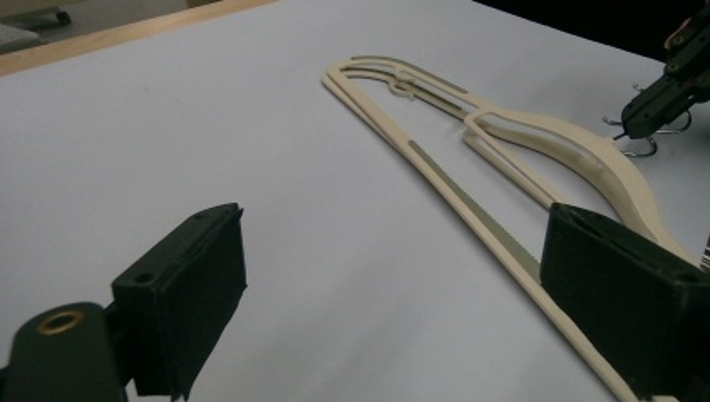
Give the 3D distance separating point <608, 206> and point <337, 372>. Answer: The distance is about 214 mm.
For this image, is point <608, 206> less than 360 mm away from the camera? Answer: Yes
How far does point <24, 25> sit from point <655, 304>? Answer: The distance is about 2195 mm.
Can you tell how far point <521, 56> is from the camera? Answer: I'd estimate 402 mm.
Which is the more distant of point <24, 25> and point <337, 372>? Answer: My answer is point <24, 25>.
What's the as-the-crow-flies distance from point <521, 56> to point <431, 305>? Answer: Just about 337 mm.
